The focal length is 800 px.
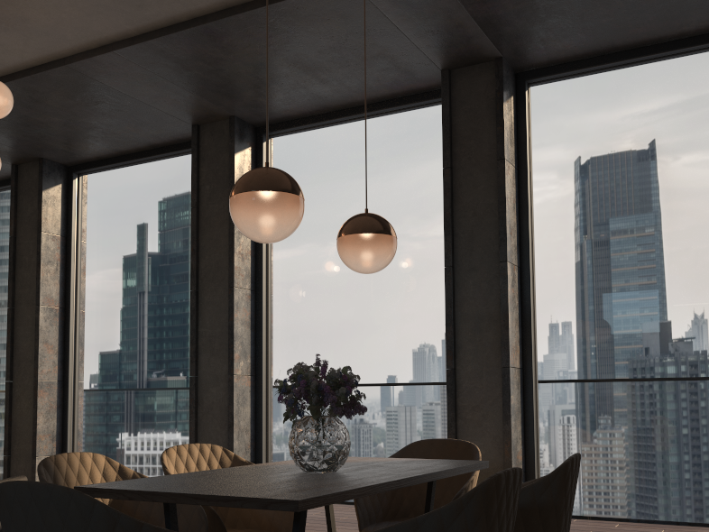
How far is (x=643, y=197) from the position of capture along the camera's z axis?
15.0ft

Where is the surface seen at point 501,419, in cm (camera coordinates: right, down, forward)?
(83, 87, 447)

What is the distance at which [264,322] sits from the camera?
18.4ft

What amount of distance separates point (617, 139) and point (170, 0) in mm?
2570

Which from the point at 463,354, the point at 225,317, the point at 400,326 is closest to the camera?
the point at 463,354

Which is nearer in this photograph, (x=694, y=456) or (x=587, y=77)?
(x=694, y=456)

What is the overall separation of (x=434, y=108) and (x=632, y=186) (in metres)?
1.37

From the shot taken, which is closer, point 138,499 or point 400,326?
point 138,499

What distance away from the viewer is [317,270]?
18.0 feet

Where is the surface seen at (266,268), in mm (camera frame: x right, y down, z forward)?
(-628, 19, 5695)

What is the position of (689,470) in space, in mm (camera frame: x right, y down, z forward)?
(1797, 1095, 4220)

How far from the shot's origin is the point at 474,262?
4686 mm

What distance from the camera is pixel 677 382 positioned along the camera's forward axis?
4.32 metres

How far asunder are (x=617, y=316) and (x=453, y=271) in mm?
959

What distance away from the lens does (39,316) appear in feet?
20.7

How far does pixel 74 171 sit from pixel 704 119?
4.79 metres

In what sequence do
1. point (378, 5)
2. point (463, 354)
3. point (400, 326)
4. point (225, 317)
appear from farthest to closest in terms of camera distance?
point (225, 317) > point (400, 326) > point (463, 354) > point (378, 5)

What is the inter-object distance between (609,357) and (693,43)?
1777mm

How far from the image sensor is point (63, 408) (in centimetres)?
639

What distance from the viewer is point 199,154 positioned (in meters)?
5.78

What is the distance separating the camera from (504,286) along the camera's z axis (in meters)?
4.55

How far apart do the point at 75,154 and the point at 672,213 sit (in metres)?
4.49

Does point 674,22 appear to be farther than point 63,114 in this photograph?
No
